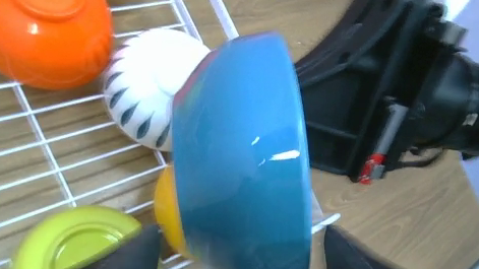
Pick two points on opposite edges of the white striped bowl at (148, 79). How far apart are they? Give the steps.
Actual span ≈ 9.7 cm
Edges: (127, 134), (170, 30)
Apparent span = √((170 - 127)² + (134 - 30)²) = 113 px
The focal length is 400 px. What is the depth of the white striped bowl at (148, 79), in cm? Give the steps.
Depth = focal length · actual span / apparent span = 400 · 9.7 / 113 = 34.3 cm
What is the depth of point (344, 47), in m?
0.21
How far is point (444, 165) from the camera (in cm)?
63.8
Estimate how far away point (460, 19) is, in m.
0.62
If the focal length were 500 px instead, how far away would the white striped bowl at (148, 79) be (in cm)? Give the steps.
Depth = focal length · actual span / apparent span = 500 · 9.7 / 113 = 42.9 cm
